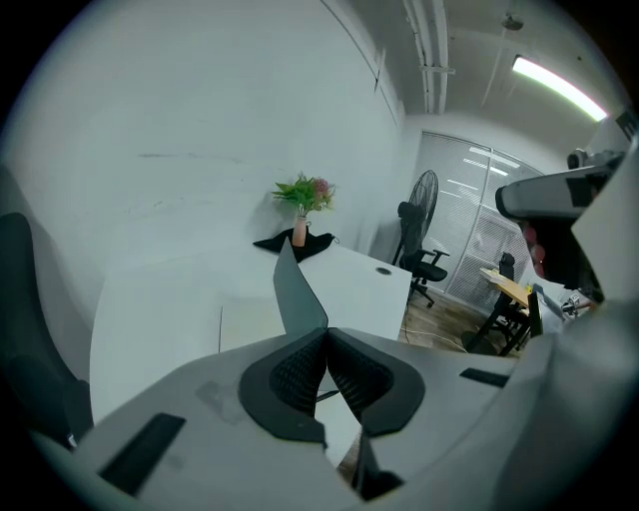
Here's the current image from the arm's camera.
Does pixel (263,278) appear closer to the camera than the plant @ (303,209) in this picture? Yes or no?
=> yes
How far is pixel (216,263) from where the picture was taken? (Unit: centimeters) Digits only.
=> 39.3
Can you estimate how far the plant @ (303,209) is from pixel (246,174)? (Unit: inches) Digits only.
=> 10.2
